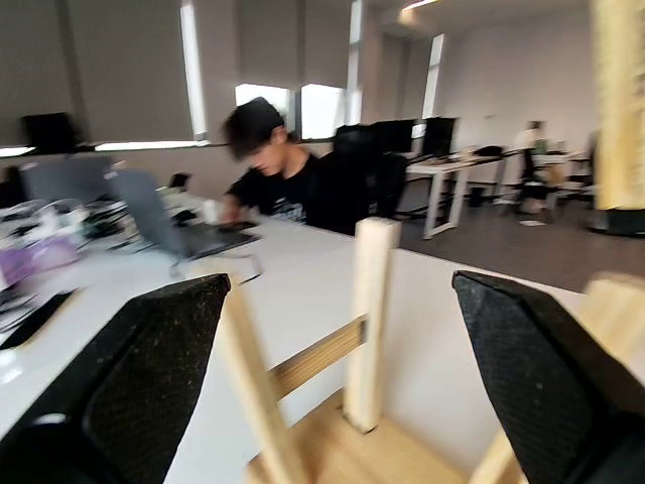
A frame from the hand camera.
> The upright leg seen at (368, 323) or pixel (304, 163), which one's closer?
the upright leg seen at (368, 323)
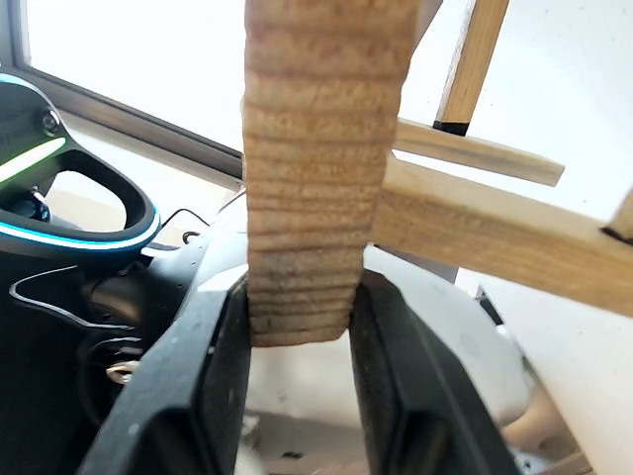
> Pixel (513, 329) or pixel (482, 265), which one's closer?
pixel (482, 265)
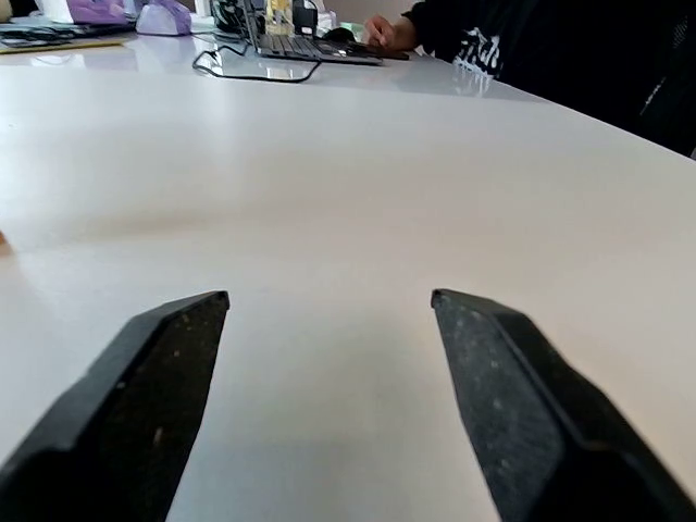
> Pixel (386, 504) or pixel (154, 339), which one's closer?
pixel (154, 339)
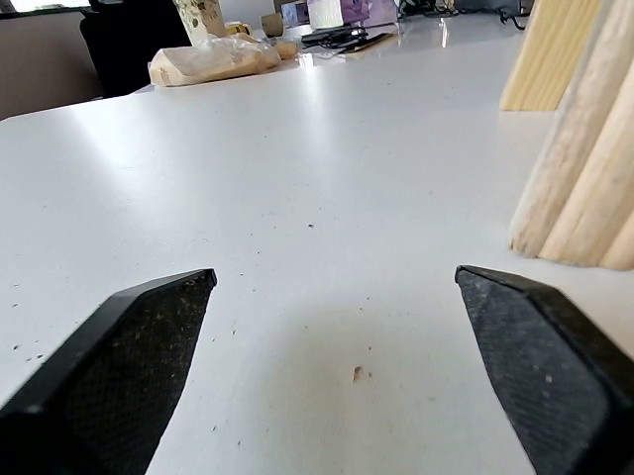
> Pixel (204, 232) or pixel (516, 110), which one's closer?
pixel (204, 232)
